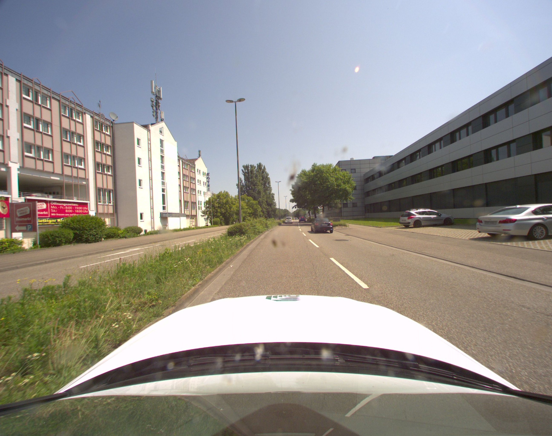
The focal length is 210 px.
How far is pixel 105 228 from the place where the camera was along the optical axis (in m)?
19.0

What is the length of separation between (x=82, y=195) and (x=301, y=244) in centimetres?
3140

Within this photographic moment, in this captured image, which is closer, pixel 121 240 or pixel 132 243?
pixel 132 243

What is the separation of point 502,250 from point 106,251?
19.9m

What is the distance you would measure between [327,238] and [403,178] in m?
27.4

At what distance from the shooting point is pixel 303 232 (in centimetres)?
1939

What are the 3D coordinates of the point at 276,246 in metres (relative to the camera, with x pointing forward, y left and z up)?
(10.97, 0.17, -1.55)

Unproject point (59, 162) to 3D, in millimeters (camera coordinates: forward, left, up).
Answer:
(23614, 25175, 6083)

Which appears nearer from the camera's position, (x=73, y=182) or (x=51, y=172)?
(x=51, y=172)

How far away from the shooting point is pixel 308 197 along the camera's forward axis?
48849mm

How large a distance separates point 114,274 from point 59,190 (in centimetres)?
3396

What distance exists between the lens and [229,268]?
20.3 ft

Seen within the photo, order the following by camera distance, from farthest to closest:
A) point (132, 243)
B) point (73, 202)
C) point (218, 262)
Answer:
point (73, 202), point (132, 243), point (218, 262)

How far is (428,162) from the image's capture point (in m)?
27.4

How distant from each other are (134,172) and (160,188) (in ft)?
18.5

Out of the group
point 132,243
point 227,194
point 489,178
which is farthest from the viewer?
point 227,194

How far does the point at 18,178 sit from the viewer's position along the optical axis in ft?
65.5

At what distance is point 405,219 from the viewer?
17885 millimetres

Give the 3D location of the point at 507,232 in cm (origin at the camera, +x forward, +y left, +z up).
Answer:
(878, -967, -64)

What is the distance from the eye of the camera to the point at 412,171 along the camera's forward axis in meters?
31.2

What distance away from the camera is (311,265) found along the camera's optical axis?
21.5ft

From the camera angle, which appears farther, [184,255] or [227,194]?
[227,194]

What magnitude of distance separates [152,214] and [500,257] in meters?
38.7
